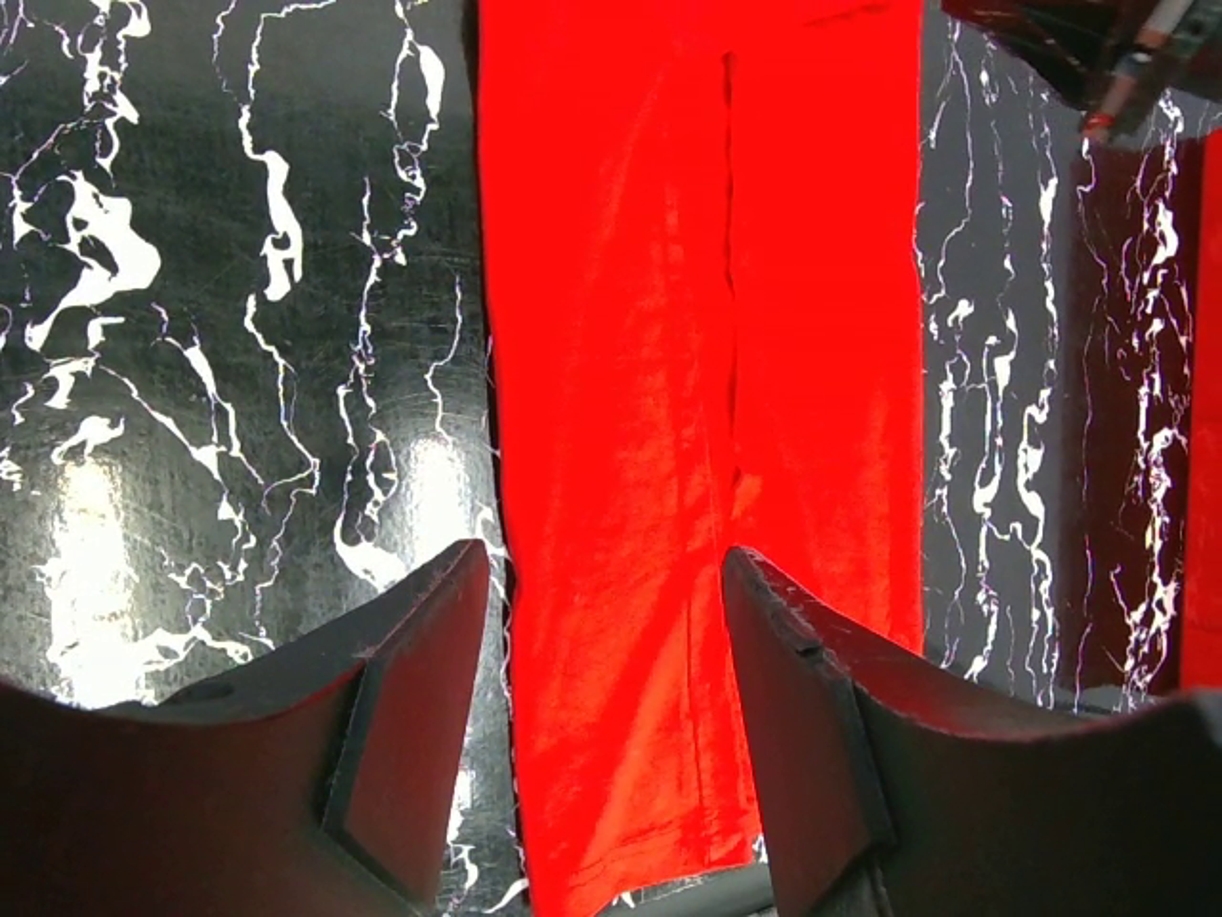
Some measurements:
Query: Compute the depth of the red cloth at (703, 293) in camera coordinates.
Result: Close to 33.6 centimetres.
